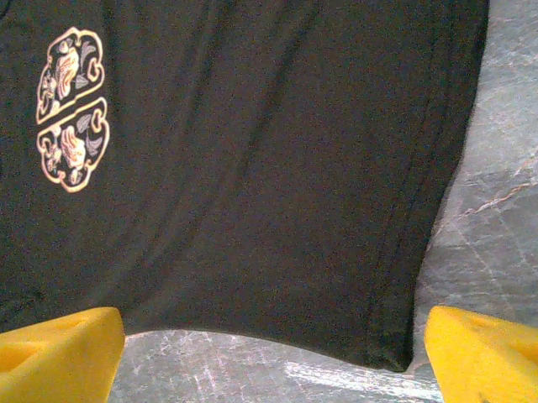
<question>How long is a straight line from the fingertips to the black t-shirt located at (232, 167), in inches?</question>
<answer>4.9</answer>
